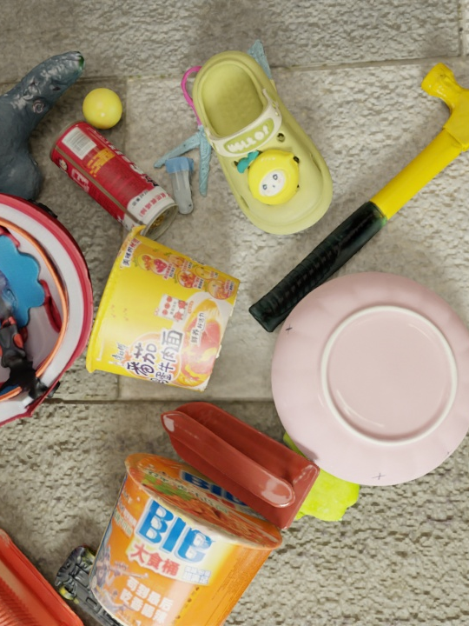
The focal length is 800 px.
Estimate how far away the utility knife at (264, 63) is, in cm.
77.6
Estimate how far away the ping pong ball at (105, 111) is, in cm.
80.7
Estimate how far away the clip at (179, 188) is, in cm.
78.9
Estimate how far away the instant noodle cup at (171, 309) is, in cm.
72.4
